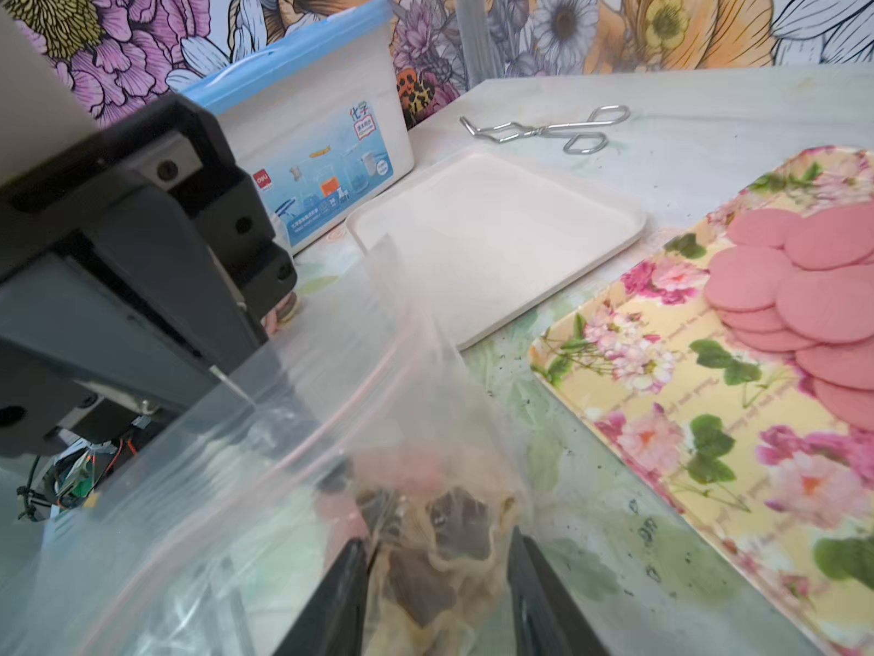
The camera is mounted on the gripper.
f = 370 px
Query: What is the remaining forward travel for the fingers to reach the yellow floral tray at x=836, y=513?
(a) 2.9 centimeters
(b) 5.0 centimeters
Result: (b)
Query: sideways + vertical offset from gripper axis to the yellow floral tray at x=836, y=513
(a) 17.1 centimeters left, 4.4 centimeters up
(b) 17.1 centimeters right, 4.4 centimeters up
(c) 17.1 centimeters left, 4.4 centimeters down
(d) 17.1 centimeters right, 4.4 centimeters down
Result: (d)
